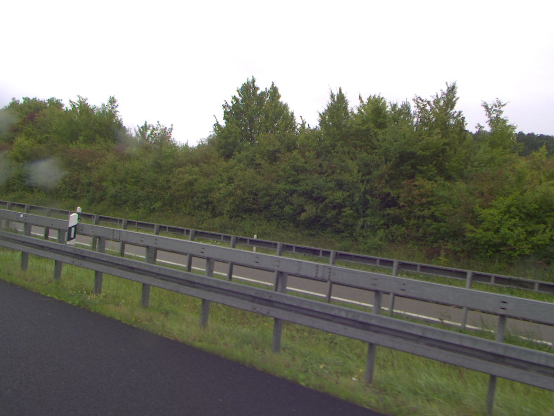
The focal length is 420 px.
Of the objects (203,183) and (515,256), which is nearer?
(515,256)

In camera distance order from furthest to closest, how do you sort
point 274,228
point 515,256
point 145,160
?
1. point 145,160
2. point 274,228
3. point 515,256

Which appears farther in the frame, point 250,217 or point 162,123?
point 162,123

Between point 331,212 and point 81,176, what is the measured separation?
25669mm

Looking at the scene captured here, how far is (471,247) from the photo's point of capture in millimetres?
19731

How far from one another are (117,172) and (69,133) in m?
12.3

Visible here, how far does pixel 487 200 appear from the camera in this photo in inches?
807

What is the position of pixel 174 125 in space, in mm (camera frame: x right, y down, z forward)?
(-9729, -7477, 41214)

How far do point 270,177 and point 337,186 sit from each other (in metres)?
4.83

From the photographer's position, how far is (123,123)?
153 feet

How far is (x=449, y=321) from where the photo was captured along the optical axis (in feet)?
23.2

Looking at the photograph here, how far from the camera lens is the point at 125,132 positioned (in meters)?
46.0

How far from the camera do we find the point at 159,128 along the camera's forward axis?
132 ft

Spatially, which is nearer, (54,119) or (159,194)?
(159,194)

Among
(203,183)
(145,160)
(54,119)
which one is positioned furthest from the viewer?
(54,119)

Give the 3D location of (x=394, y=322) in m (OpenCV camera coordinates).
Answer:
(2.16, 2.01, 7.50)

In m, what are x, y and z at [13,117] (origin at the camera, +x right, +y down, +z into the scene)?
(-33.31, -10.99, 56.06)

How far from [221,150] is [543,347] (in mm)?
28534

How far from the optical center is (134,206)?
3398cm

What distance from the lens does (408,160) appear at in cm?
2453

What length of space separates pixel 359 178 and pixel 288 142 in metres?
6.51

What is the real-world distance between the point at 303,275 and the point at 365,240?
1806 cm

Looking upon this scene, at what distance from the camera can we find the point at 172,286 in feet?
20.2
